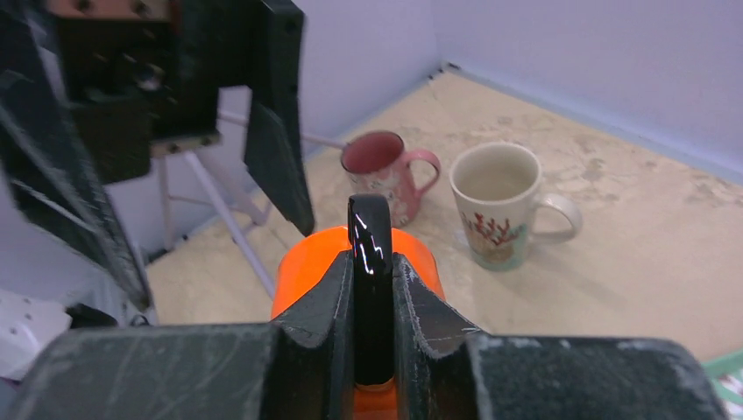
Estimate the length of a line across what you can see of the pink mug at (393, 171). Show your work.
Real size: about 12.5 cm
Edges: (355, 138), (422, 197)
Size in pixels = sqrt((422 - 355)^2 + (197 - 138)^2) = 89 px
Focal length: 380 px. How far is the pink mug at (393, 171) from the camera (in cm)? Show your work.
Distance = focal length * real size / size in pixels = 380 * 12.5 / 89 = 53.4 cm
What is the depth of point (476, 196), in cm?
45.2
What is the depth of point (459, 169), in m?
0.422
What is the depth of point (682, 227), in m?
0.445
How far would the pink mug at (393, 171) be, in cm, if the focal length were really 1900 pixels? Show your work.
Distance = focal length * real size / size in pixels = 1900 * 12.5 / 89 = 266.9 cm
